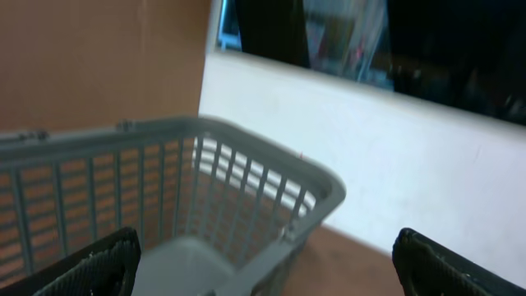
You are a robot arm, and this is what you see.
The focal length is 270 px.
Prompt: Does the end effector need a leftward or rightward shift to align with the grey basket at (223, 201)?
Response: left

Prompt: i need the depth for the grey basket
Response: 47.4 cm

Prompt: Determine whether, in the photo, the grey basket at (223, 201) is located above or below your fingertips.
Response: above

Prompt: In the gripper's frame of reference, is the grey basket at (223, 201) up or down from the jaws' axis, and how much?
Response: 22.0 cm down

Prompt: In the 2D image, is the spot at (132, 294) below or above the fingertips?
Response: below

